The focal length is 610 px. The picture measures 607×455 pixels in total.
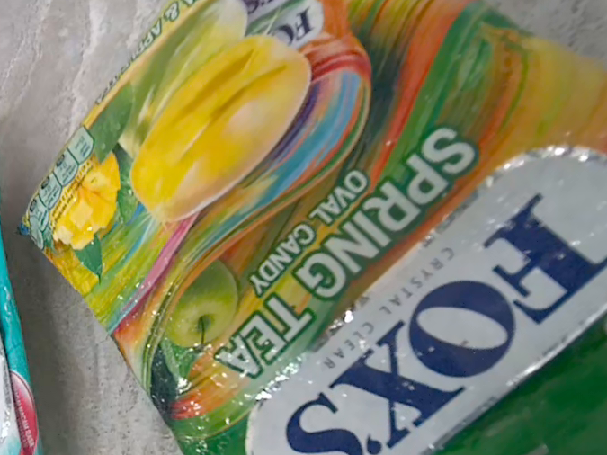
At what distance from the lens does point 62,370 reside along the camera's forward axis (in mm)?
198

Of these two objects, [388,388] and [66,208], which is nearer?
[388,388]

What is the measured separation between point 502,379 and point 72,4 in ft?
0.62

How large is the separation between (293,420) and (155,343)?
0.04 meters

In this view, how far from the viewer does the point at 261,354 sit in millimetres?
163

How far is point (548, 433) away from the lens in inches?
5.94

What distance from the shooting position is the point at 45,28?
23.4 centimetres

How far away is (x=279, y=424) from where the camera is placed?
161mm

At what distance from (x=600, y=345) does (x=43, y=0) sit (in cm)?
21.1

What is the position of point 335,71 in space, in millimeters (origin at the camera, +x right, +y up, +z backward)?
(5, 35, -169)

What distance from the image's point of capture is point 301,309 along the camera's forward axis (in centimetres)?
16.2

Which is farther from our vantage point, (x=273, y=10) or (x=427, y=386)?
(x=273, y=10)

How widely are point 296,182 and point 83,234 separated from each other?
64 mm

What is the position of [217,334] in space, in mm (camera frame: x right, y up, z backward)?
(-23, -27, -164)

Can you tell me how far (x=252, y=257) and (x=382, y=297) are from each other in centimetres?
3.3

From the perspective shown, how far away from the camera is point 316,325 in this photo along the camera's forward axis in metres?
0.16

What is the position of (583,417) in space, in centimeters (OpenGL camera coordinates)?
(5.5, -3.9, -15.1)

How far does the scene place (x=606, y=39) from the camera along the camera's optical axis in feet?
0.62

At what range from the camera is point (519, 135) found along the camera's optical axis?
6.41 inches

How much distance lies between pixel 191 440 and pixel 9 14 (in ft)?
0.60
